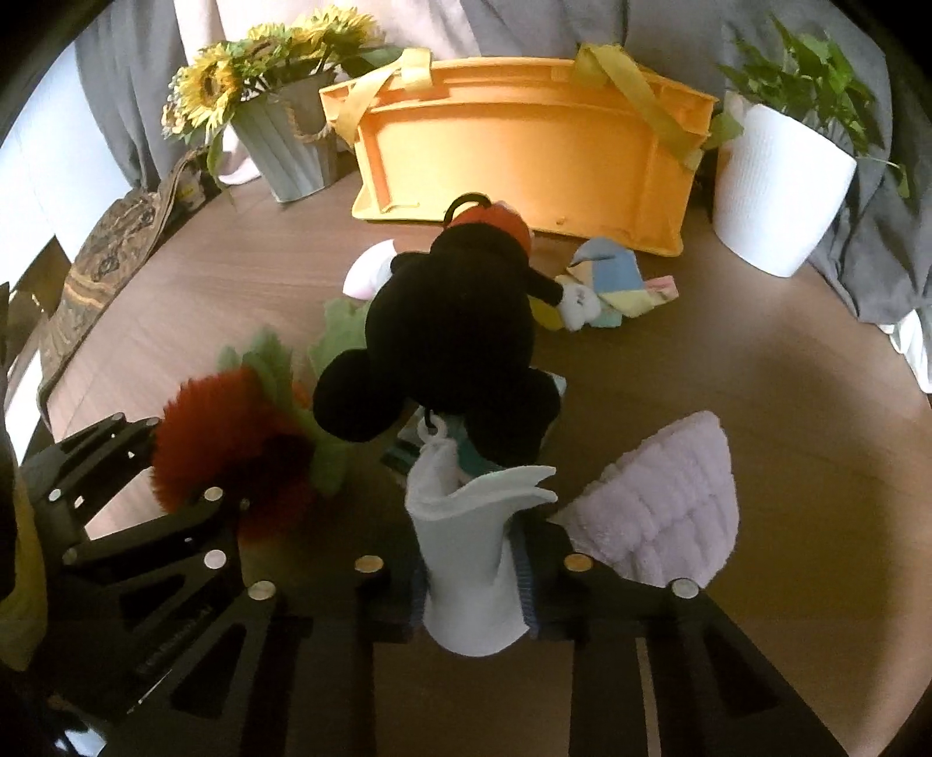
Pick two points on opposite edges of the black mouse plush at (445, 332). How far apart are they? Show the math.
Real span ≈ 7.6 cm
Edges: (374, 297), (556, 388)
Span in pixels = √((556 − 374)² + (388 − 297)²) = 203 px
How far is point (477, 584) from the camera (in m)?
0.086
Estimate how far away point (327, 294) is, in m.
0.245
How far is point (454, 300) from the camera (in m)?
0.118
